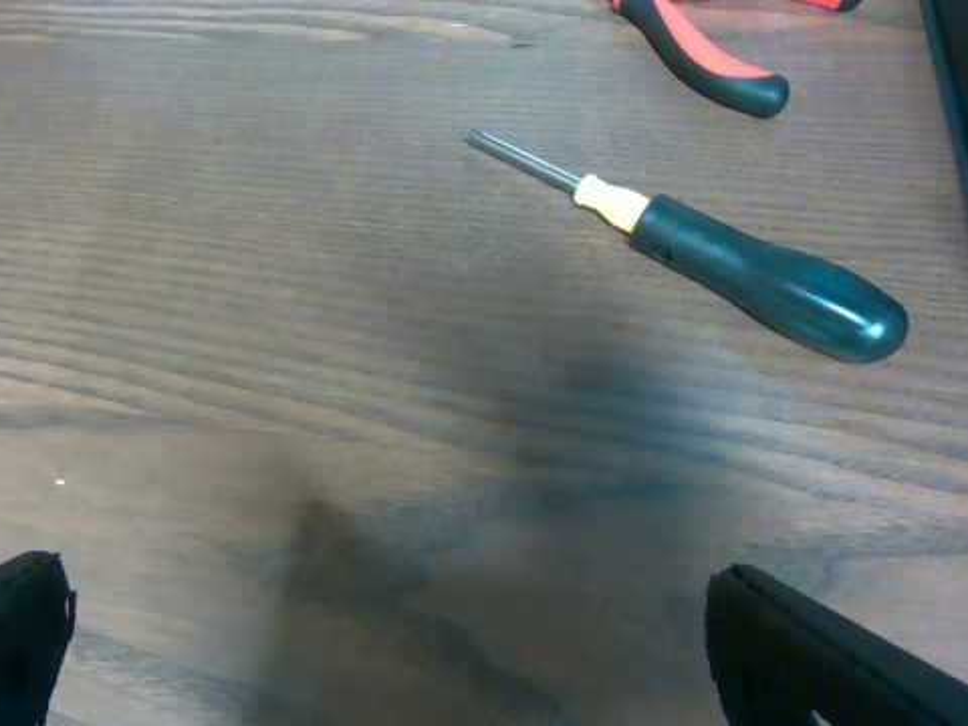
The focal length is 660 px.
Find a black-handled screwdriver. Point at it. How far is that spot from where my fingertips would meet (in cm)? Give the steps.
Where the fingertips would meet: pixel (385, 596), depth ~ 9.5 cm
Black-handled screwdriver: pixel (793, 289), depth ~ 18.1 cm
Ahead = object depth - fingertip depth = 18.1 - 9.5 = 8.6 cm
Right of the fingertips ~ 11.2 cm
Down from the fingertips ~ -5.5 cm
Distance = sqrt(ahead**2 + right**2 + down**2) = sqrt(8.6**2 + 11.2**2 + (-5.5)**2) = 15.2 cm
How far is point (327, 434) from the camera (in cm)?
19.6
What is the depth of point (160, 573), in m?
0.183
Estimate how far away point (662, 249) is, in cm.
20.1
